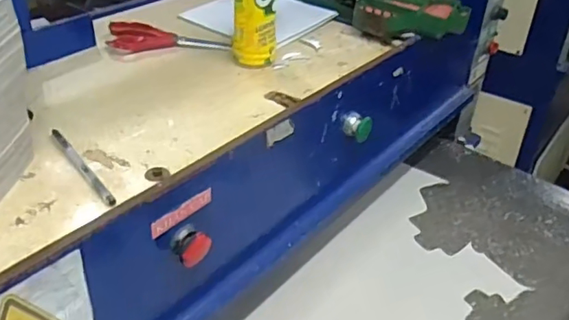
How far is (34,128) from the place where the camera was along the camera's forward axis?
0.597m

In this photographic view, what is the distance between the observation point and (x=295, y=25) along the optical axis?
929 millimetres

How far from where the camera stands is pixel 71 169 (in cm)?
54.9

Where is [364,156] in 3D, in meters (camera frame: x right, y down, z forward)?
(0.127, -0.006, 0.870)

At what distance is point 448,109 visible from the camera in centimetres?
112.7

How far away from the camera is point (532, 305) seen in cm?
85.1

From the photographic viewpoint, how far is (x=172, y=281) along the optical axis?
0.613 m

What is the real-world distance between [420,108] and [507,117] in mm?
937

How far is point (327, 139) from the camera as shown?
75.4 centimetres

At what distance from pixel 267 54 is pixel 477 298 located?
49.3 centimetres

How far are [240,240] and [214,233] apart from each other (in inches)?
2.49

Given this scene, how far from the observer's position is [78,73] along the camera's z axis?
724mm

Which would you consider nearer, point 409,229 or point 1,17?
point 1,17

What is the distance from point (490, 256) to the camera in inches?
36.52

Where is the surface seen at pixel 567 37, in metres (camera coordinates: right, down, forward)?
(0.864, -0.375, 1.675)

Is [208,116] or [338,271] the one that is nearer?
[208,116]

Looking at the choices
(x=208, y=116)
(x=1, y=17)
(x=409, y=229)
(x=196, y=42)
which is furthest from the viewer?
(x=409, y=229)

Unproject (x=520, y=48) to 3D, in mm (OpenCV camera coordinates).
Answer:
(741, -350, 1720)

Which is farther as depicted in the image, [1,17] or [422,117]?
[422,117]

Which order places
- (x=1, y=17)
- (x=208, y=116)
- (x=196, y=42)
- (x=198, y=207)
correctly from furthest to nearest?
(x=196, y=42), (x=208, y=116), (x=198, y=207), (x=1, y=17)

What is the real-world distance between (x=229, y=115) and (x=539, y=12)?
4.490ft

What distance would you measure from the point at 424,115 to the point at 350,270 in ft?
1.104

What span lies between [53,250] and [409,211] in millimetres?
697
